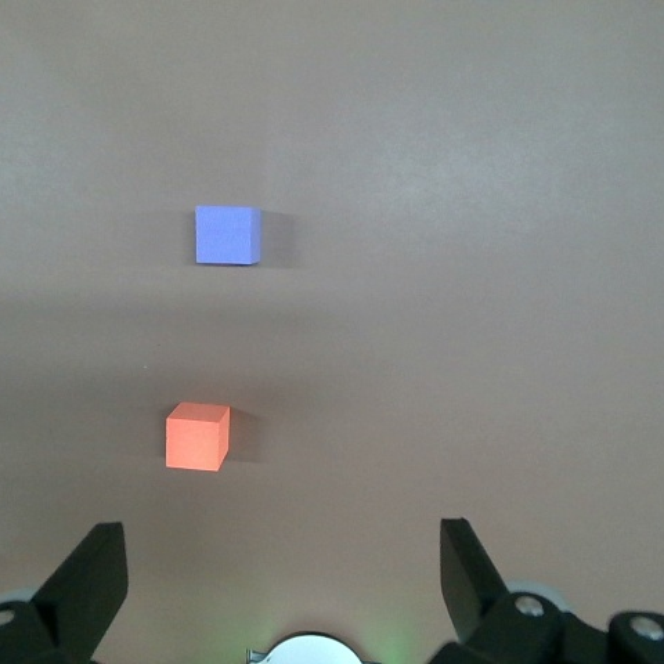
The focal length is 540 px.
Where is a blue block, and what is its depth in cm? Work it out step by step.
Location: (227, 231)
Endpoints: (228, 206), (228, 263)
Size in the image = 263 - 206 = 57 px
True size ≈ 5.9 cm
Depth = focal length · true size / size in the image = 540 · 5.9 / 57 = 55.9 cm
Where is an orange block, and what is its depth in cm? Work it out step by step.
Location: (197, 428)
Endpoints: (194, 468), (199, 405)
Size in the image = √((199 - 194)² + (468 - 405)²) = 63 px
True size ≈ 7.5 cm
Depth = focal length · true size / size in the image = 540 · 7.5 / 63 = 64.3 cm
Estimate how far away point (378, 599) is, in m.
0.71
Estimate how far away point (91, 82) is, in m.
0.60
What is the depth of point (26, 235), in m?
0.64
